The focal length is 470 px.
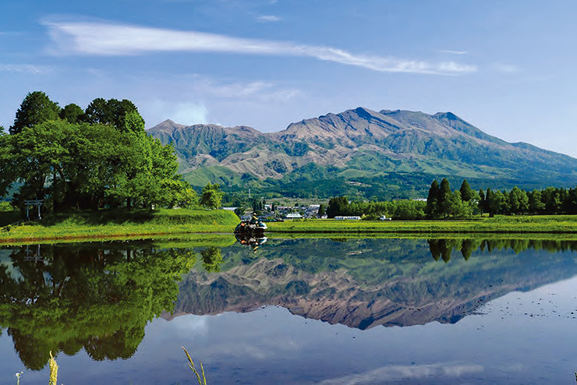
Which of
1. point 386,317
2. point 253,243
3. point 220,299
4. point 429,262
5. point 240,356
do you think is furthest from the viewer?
point 253,243

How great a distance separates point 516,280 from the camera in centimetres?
2766

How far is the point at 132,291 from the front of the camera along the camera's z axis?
79.8 feet

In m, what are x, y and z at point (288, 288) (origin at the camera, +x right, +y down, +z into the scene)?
(0.02, 5.36, 26.42)

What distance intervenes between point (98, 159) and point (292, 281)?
46224mm

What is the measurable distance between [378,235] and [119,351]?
5109 centimetres

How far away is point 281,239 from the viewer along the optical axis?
59.3 meters

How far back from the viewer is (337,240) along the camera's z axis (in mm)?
57812

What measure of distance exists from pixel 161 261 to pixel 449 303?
2203cm

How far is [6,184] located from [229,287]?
5206 centimetres

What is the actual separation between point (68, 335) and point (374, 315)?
39.1 feet

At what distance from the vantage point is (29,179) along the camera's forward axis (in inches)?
2601

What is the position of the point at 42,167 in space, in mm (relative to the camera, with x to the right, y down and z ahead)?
(-32898, -3285, 63438)

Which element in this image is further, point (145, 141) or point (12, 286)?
point (145, 141)

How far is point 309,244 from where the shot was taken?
172ft

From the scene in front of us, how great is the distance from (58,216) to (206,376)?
5920 cm

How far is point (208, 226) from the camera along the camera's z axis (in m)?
70.4

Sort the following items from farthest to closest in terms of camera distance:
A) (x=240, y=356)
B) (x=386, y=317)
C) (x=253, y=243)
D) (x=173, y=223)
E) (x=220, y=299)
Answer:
(x=173, y=223) → (x=253, y=243) → (x=220, y=299) → (x=386, y=317) → (x=240, y=356)

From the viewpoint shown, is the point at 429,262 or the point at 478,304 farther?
the point at 429,262

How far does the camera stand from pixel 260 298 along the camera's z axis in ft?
78.8

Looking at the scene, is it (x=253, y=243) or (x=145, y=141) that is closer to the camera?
(x=253, y=243)

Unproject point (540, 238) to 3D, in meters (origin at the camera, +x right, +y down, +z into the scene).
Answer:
(29.43, 5.32, 55.34)

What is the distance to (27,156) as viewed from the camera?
63281 mm
